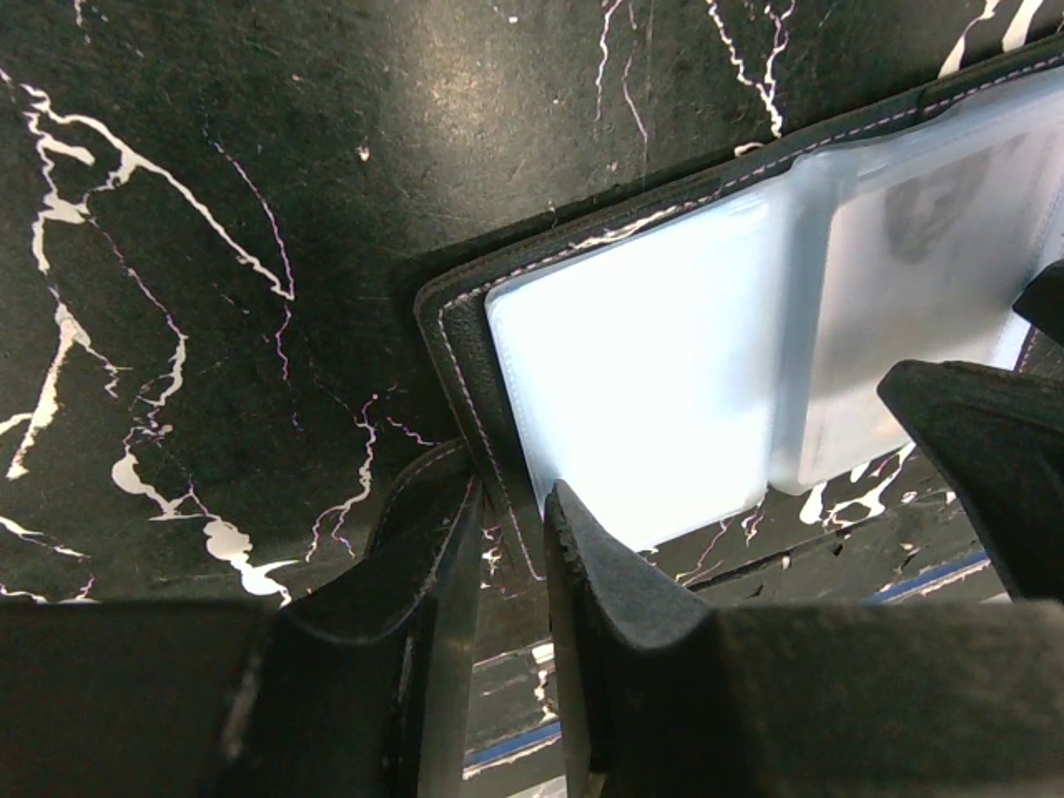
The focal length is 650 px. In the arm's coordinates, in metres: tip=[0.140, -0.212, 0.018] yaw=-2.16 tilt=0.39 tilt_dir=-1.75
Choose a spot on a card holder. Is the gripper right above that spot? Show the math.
Card holder: at (453, 316)
Going straight down, the gripper lands at: (512, 486)
Offset right in the image ≈ -0.011 m
Offset up in the image ≈ 0.050 m
Image right, in the arm's axes = (cos(yaw), sin(yaw)) = (cos(-2.16), sin(-2.16)) = (-0.556, -0.831)
Image up, in the arm's axes = (-sin(yaw), cos(yaw)) = (0.831, -0.556)
Move = offset right * image right + offset up * image up = -0.011 * (-0.556, -0.831) + 0.050 * (0.831, -0.556) = (0.048, -0.019) m
New position = tip + move = (0.140, -0.212) + (0.048, -0.019) = (0.188, -0.231) m
Distance to move = sqrt(0.048^2 + (-0.019)^2) = 0.052 m
Lined up (within 0.02 m)? 0.052 >= 0.02, so no
